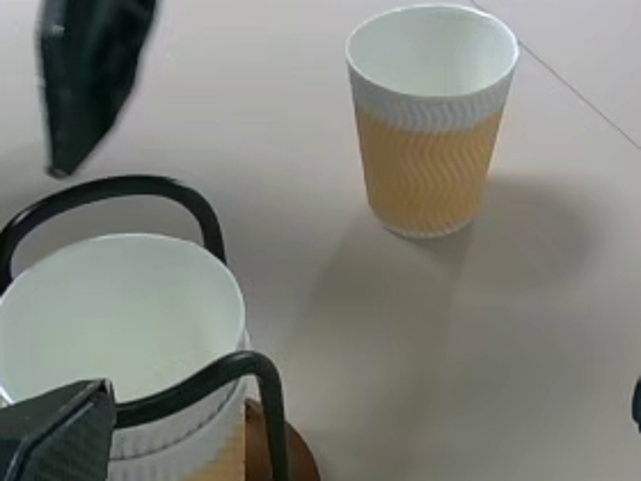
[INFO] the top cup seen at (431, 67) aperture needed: 2.4 inches
